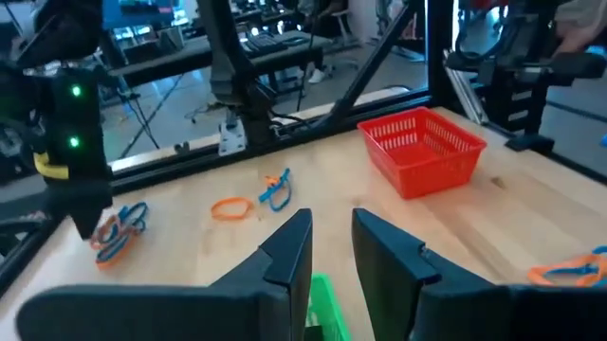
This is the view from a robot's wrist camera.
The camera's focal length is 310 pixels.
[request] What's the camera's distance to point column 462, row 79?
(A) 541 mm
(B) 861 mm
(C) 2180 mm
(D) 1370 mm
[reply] (A)
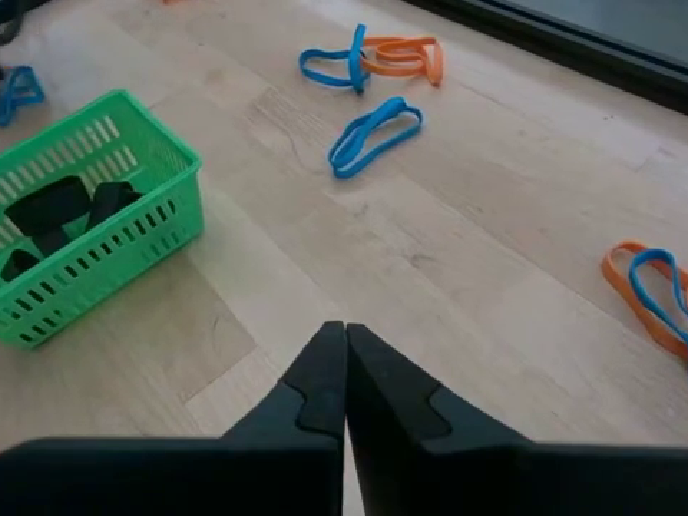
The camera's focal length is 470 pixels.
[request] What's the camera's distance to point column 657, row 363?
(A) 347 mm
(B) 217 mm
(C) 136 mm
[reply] (B)
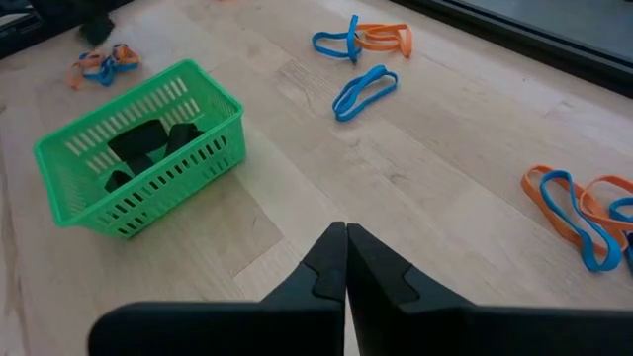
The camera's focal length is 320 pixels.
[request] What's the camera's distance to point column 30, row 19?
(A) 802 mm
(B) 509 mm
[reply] (B)
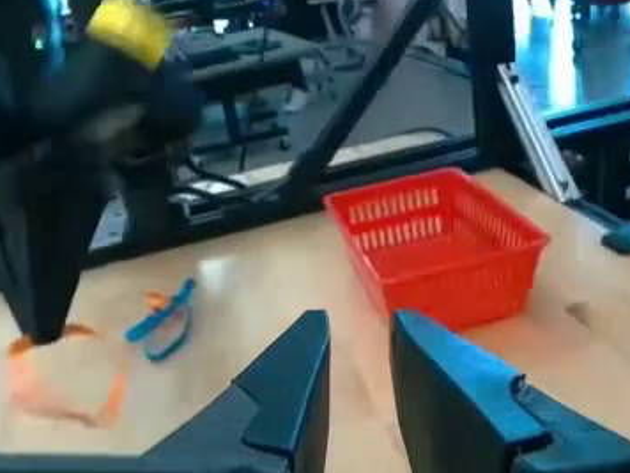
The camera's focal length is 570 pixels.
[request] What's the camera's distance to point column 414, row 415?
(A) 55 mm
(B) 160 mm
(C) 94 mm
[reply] (C)
